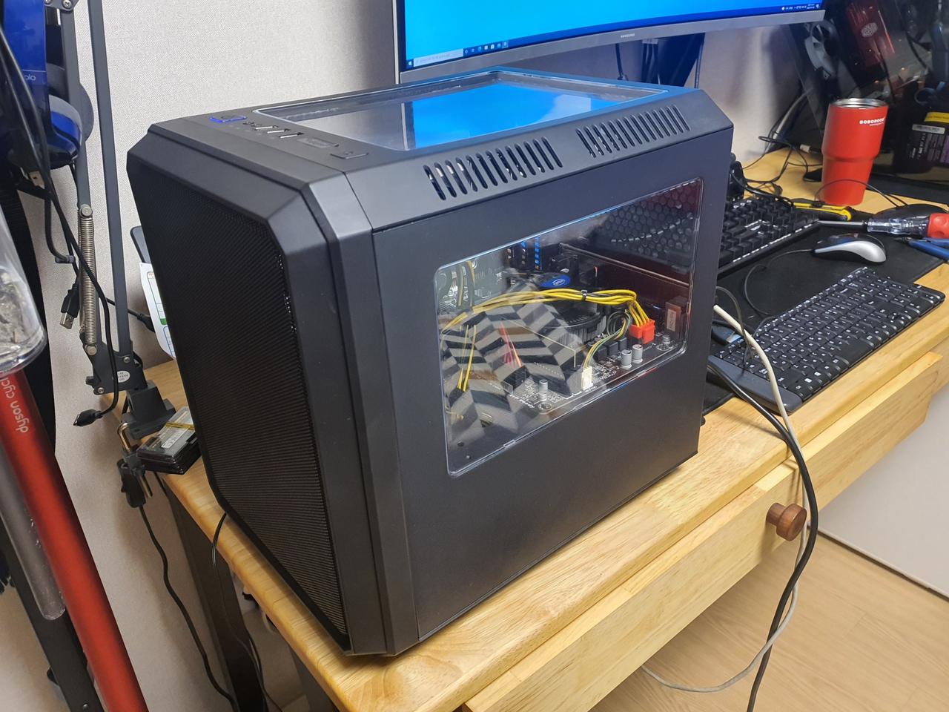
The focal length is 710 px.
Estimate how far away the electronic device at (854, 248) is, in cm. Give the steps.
Endpoints: (817, 243), (886, 255)
True span ~ 10.4 cm
Span in the image = sqrt((886 - 817)**2 + (255 - 243)**2) = 70 px
Distance = focal length * true span / span in the image = 710 * 10.4 / 70 = 105.5 cm
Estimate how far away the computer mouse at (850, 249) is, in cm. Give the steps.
Endpoints: (816, 245), (886, 256)
True span ~ 10.6 cm
Span in the image = sqrt((886 - 816)**2 + (256 - 245)**2) = 71 px
Distance = focal length * true span / span in the image = 710 * 10.6 / 71 = 106.0 cm
